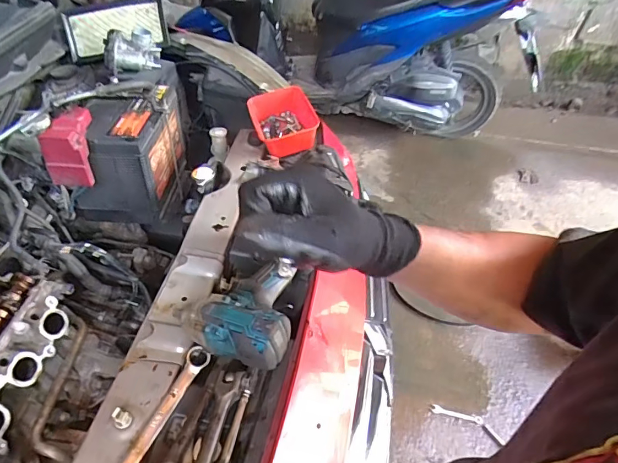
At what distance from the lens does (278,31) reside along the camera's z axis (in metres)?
2.302

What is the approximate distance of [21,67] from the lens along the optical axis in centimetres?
89.5

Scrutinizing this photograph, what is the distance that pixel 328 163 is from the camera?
0.804 m

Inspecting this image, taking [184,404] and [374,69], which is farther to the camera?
[374,69]

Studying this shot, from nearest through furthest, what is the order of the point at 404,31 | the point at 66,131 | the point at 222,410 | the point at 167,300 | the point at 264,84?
the point at 222,410
the point at 167,300
the point at 66,131
the point at 264,84
the point at 404,31

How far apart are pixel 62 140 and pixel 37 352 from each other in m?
0.355

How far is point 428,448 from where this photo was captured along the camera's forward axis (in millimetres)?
1331

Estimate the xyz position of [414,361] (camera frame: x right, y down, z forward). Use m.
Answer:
(0.339, 0.426, 1.478)

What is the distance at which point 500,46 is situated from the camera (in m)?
2.224

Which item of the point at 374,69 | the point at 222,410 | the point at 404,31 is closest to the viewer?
the point at 222,410

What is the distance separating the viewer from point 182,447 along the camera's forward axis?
1.408ft

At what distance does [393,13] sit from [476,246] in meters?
1.690

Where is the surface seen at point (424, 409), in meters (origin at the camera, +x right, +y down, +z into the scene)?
(0.358, 0.560, 1.415)

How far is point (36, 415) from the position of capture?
67.6 cm

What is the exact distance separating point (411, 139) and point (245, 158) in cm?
167.6

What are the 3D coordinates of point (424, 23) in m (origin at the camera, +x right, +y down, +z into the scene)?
(0.438, -0.799, 1.773)

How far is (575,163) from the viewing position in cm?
229.7

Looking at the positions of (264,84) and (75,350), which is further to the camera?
(264,84)

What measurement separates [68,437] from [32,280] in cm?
28.2

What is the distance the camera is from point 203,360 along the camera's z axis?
51.3cm

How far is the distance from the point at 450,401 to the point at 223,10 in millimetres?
1917

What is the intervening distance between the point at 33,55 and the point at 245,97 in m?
0.471

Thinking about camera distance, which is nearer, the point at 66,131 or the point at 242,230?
the point at 242,230
